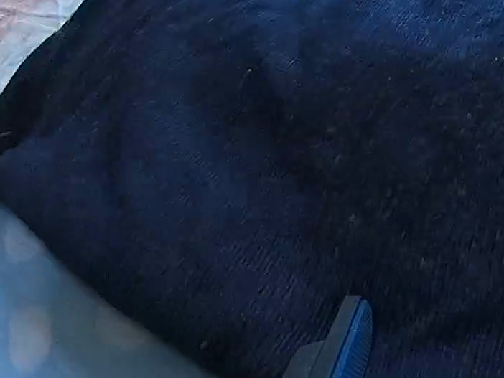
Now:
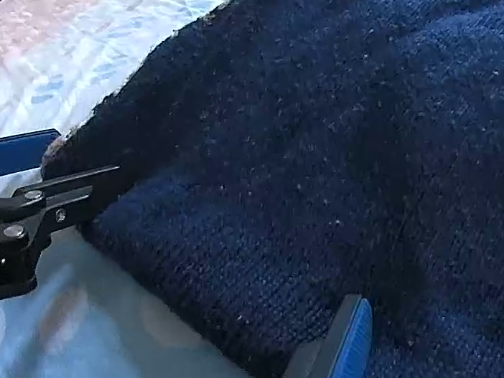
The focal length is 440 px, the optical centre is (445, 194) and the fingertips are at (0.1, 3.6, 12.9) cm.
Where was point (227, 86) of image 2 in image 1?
[89, 81]
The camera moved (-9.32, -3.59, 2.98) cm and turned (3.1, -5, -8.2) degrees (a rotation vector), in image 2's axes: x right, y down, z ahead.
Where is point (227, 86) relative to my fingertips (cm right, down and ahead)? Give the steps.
In image 1: (89, 81)
Lens distortion: too large to triangulate
Estimated depth ≈ 15.3 cm
Right of the camera ≈ -8.5 cm
Down from the camera ≈ -4.2 cm
From the fingertips = (right, down, depth) - fingertips = (-8.5, -4.2, 15.3) - (0.1, 3.6, 12.9) = (-8.6, -7.8, 2.4) cm
Would closing now pinch that exact spot? no
